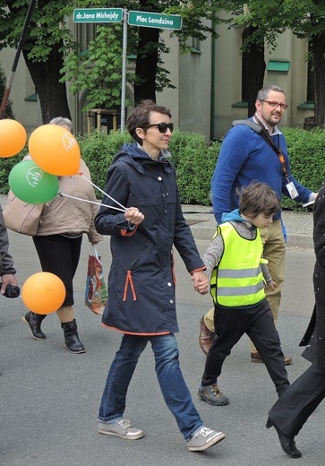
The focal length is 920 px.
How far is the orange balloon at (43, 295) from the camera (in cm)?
534.0
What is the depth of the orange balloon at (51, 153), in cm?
491.0
